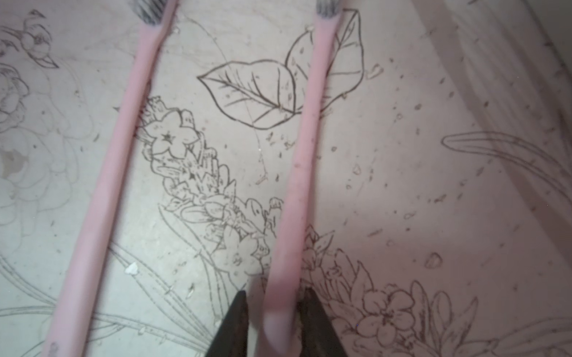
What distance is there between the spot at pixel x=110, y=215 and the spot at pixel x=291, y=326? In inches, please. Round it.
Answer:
3
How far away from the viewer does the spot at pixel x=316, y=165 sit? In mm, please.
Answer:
97
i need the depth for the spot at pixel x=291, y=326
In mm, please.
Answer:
99
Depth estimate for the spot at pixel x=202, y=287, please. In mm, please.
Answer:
102
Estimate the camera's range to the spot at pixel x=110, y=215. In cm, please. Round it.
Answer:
10
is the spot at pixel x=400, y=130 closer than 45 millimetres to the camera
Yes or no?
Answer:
No.
